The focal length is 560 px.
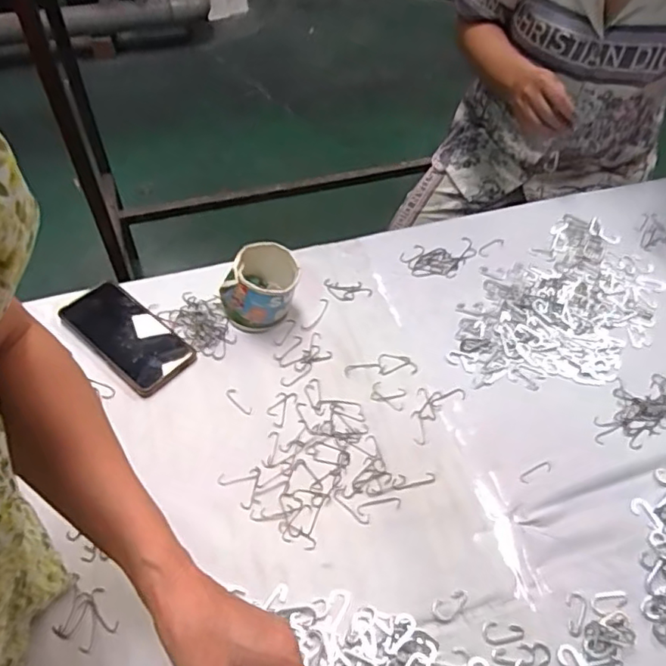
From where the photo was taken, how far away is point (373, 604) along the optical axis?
0.51 m

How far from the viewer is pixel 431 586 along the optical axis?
1.723ft

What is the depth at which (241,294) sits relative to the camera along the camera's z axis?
66.0cm

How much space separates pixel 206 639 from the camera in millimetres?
320

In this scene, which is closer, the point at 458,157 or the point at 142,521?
the point at 142,521

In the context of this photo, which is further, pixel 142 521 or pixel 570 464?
pixel 570 464

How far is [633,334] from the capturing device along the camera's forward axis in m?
0.72

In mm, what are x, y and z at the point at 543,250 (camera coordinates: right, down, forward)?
(302, -118, 806)

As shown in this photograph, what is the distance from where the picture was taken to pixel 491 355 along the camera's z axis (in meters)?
0.69

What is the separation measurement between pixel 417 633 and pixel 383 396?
0.805ft

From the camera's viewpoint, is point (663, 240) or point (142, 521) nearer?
point (142, 521)

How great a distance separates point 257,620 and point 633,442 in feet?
1.57

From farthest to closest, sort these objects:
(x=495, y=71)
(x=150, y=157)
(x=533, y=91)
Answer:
(x=150, y=157) → (x=495, y=71) → (x=533, y=91)

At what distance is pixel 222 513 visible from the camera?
56.0cm

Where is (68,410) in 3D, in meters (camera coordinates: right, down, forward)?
(-0.176, 0.052, 0.373)

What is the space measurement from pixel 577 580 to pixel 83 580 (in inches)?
18.19

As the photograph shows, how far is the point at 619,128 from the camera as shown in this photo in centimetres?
98.0

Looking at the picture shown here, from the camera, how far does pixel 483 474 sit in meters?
0.60

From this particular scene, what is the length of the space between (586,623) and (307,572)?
0.852 feet

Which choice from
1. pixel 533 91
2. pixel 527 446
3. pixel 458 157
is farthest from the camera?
pixel 458 157

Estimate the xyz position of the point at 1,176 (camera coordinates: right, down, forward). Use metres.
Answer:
(-0.140, -0.066, 0.237)

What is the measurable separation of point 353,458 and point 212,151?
1.92m

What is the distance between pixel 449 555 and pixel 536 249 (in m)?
0.46
